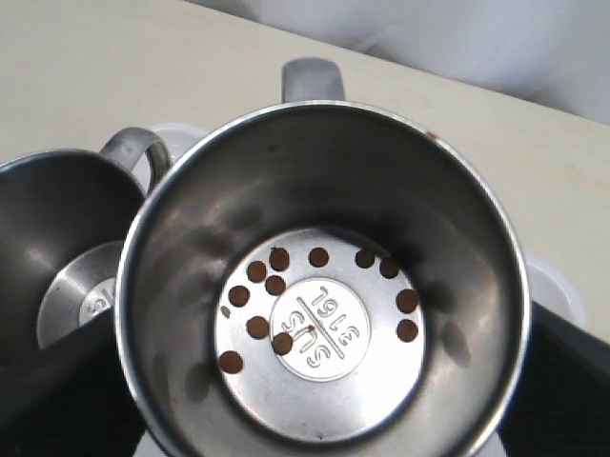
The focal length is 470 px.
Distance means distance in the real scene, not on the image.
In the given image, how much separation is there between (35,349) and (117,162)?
106mm

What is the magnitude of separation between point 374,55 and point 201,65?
0.125m

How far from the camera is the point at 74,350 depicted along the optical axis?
0.084 metres

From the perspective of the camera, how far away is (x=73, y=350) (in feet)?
0.275

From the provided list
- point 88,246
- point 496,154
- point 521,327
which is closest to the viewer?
point 521,327

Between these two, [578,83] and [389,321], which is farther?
[578,83]

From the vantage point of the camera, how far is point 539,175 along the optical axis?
283 mm

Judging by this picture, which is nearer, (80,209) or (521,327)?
(521,327)

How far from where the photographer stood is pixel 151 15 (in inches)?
14.14

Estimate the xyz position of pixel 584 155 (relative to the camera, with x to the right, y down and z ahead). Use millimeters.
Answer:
(171, -33, 289)

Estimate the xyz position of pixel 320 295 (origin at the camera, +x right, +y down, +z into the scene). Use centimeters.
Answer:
(0.4, 2.3, 12.3)

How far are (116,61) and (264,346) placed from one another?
284mm

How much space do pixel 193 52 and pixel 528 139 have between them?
23.5 cm

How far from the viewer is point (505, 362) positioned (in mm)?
83

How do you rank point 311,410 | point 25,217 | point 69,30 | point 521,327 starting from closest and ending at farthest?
point 521,327
point 311,410
point 25,217
point 69,30

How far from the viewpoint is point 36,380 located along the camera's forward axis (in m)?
0.073

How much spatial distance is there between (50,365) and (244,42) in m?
0.303

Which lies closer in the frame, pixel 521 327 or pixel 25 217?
pixel 521 327

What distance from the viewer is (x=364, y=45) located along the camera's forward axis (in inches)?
13.59

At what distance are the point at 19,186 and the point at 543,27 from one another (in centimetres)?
28.8

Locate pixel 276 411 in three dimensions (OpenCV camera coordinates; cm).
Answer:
(-0.7, 5.0, 11.6)

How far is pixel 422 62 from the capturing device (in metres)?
0.334

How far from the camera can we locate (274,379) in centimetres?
11.8
